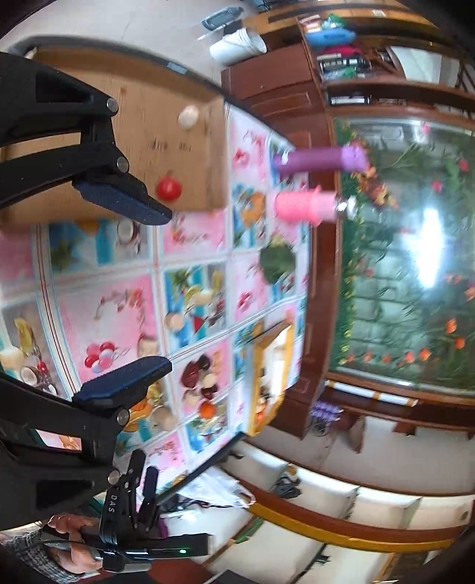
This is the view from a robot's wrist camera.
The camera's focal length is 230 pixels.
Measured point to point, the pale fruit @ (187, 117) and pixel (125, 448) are 510 mm apart.
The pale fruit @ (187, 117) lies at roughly 244 mm from the camera.
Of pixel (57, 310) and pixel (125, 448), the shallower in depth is pixel (57, 310).
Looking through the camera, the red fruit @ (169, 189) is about 252 mm away.
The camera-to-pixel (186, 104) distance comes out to 257 mm.
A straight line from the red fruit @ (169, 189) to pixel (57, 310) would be 194 mm long.
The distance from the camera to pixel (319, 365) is 1452 mm.
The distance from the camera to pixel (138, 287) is 270 mm.
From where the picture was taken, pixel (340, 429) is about 1399 mm away.
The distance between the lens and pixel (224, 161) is 306 mm.
